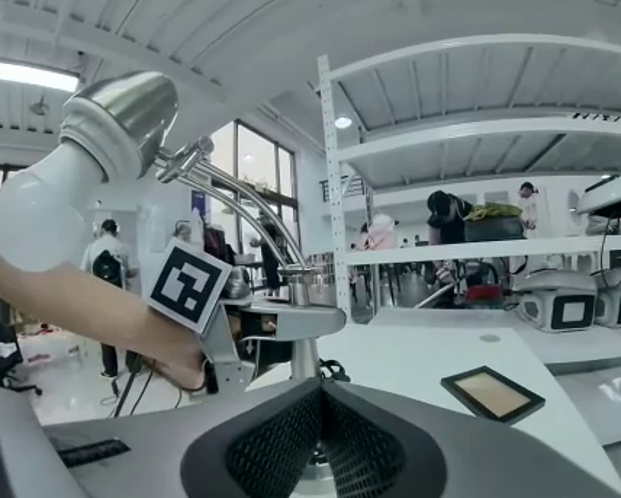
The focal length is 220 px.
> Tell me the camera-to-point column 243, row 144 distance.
4808 millimetres.
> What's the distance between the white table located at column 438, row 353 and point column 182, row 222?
3655 millimetres.
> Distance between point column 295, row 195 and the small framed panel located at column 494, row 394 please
5984 millimetres.
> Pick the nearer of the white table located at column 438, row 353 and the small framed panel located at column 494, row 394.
The small framed panel.
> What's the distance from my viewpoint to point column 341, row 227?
825 millimetres.
